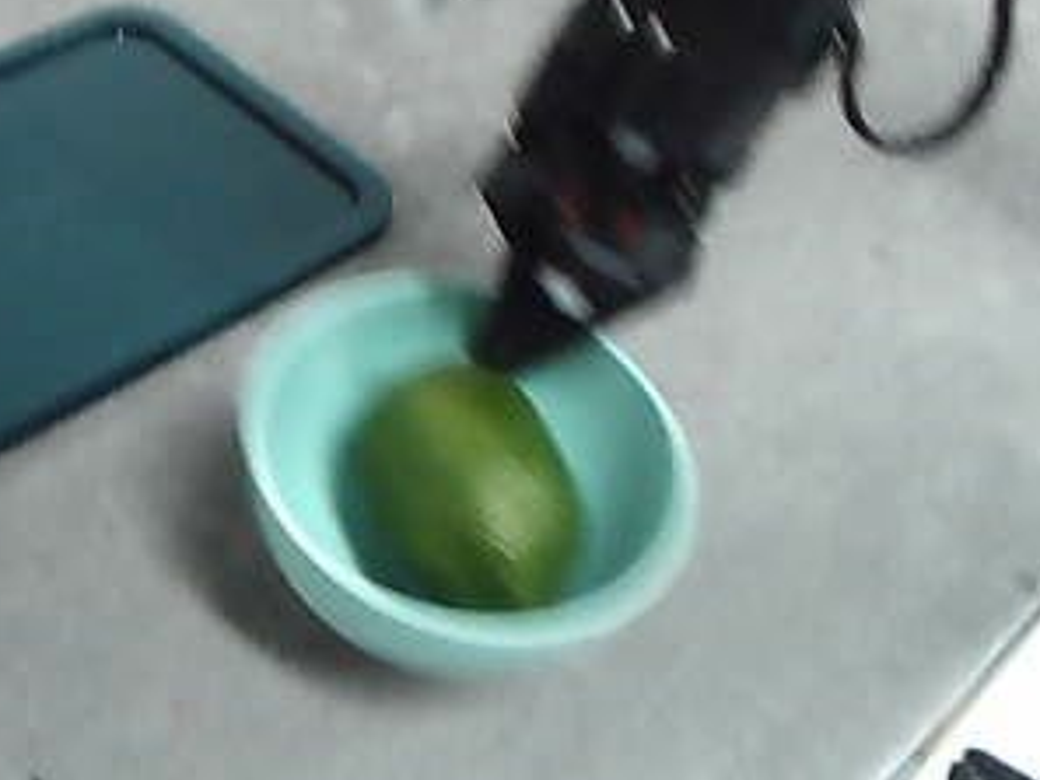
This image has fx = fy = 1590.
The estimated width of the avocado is 0.06 meters.
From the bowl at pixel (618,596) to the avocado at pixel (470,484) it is 0.05 meters.
